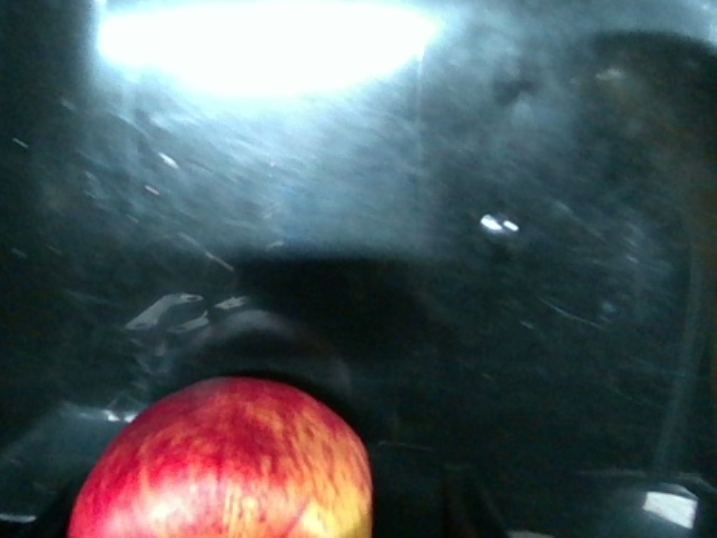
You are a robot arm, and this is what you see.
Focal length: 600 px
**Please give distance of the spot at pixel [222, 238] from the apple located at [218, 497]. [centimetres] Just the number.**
7

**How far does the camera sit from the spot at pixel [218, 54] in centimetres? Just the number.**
16

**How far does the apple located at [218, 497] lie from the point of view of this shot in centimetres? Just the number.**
12

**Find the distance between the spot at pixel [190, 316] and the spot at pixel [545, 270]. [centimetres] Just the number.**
10

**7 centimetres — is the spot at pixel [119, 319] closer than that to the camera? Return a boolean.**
False

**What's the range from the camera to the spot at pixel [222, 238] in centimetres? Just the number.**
17

